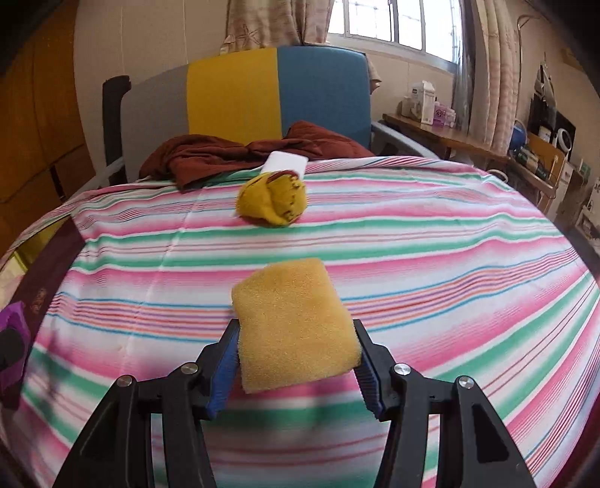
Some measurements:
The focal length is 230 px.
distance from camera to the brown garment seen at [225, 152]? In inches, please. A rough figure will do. Close to 14in.
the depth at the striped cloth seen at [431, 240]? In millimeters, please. Maybe 226mm.
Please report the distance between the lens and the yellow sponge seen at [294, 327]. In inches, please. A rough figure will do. Around 4in.
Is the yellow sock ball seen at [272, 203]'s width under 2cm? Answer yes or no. no
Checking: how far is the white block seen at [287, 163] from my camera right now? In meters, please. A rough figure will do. Roughly 0.31m.
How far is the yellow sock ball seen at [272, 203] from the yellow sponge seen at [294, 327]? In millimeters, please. ~158mm
